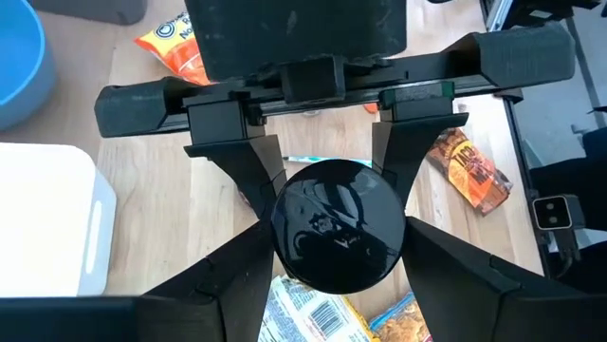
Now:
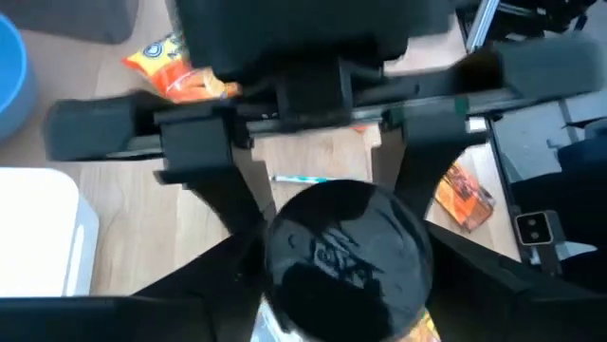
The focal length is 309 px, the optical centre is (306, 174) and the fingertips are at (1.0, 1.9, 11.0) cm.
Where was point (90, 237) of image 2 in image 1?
[107, 213]
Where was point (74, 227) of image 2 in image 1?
[91, 204]
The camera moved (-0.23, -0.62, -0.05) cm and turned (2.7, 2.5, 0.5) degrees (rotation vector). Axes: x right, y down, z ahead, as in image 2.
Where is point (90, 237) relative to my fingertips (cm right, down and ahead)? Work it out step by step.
In image 1: (107, 213)
Lens distortion: small
Corrected for the turn = (107, 213) rotated by (-2.7, -2.5, -0.5) degrees = (86, 231)
Shift in y = 231 − 237 = -6 px, too small to triangulate
Depth by eye ≈ 27.3 cm
Right of the camera ≈ -19.3 cm
Down from the camera ≈ 5.6 cm
Offset = (right, down, depth) − fingertips = (-19.3, 5.6, 27.3) − (1.0, 1.9, 11.0) = (-20.3, 3.7, 16.3) cm
Between the fingers? no
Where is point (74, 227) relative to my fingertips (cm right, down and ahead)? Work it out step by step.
In image 1: (91, 204)
Lens distortion: small
Corrected for the turn = (91, 204) rotated by (-2.7, -2.5, -0.5) degrees = (69, 222)
Shift in x = 69 − 74 = -5 px, too small to triangulate
Depth by eye ≈ 23.0 cm
Right of the camera ≈ -17.5 cm
Down from the camera ≈ 4.0 cm
Offset = (right, down, depth) − fingertips = (-17.5, 4.0, 23.0) − (1.0, 1.9, 11.0) = (-18.5, 2.1, 12.0) cm
Between the fingers? no
